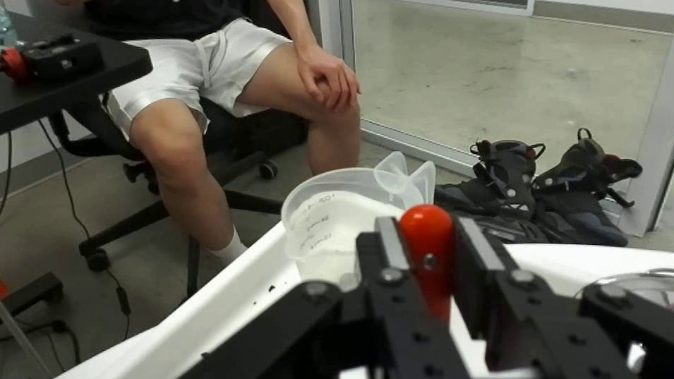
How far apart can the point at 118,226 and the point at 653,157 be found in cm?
145.7

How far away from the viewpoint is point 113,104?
1009 mm

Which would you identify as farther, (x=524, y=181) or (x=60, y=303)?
(x=524, y=181)

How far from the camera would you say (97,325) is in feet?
4.112

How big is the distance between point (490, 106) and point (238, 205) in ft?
3.943

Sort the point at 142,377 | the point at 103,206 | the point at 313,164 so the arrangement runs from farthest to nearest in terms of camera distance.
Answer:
the point at 103,206
the point at 313,164
the point at 142,377

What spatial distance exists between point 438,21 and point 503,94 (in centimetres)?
106.6

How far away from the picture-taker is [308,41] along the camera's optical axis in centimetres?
105.9

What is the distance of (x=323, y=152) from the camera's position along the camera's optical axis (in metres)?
1.178

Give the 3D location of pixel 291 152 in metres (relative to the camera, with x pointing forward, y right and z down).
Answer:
(1.848, -0.165, -0.134)

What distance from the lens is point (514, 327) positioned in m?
0.115

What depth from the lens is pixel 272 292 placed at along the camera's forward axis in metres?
0.361

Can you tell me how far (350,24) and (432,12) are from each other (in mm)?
1665

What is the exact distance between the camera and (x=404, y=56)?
2.673 m

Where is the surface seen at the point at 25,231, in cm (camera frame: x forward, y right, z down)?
(160.2, -97.6, 13.1)

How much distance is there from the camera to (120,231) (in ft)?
4.609

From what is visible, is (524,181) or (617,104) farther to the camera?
(617,104)

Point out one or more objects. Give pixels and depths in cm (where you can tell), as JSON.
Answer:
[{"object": "spoon", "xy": [429, 245], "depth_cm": 16.0}, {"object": "person", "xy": [243, 59], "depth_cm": 111.5}, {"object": "clear plastic cup", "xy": [327, 245]}]
